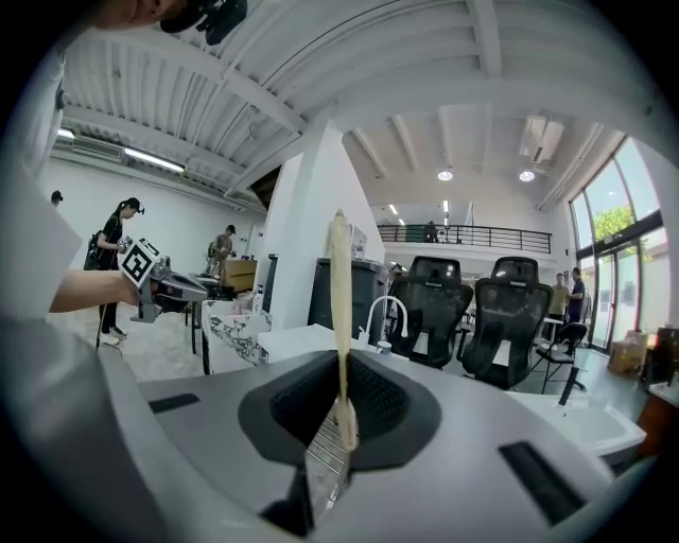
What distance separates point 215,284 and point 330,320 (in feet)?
5.14

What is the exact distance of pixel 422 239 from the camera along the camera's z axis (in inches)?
220.69

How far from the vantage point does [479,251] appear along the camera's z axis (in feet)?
14.16

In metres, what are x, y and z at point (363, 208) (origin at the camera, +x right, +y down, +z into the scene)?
(0.460, -1.391, 3.396)

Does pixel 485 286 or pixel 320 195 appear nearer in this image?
pixel 485 286

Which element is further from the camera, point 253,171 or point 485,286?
point 253,171

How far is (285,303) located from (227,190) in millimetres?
3594

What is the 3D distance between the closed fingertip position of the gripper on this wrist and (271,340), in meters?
0.85

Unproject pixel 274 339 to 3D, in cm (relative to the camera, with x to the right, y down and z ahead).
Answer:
(-38.0, 38.3, 81.4)

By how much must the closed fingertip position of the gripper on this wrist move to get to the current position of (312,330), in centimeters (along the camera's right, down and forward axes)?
(-20.4, 36.3, 97.1)

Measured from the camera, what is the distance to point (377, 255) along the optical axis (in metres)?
4.30

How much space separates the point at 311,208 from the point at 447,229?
18.615 feet

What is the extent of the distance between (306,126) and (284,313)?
6.413 ft

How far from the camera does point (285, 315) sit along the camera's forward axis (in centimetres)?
110.6

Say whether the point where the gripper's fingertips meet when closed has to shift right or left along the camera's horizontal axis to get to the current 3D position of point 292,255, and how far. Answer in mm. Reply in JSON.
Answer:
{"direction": "left", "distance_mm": 358}

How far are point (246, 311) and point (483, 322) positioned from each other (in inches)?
73.32

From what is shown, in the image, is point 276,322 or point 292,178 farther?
point 292,178

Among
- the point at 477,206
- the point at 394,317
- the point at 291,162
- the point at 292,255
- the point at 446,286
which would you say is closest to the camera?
the point at 446,286

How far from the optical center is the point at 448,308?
0.92 metres

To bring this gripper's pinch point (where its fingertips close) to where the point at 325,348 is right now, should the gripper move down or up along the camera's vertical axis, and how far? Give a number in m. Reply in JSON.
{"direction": "down", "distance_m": 0.403}

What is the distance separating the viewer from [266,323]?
3.804 feet

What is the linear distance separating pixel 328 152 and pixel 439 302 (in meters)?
1.51

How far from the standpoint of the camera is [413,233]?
582.3 centimetres

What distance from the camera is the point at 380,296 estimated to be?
4.097 feet

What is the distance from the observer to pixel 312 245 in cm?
125.6

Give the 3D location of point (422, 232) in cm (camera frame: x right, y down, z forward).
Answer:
(304.1, -146.0, 563.5)

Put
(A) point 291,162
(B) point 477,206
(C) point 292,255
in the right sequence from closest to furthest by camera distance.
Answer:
(C) point 292,255 → (A) point 291,162 → (B) point 477,206
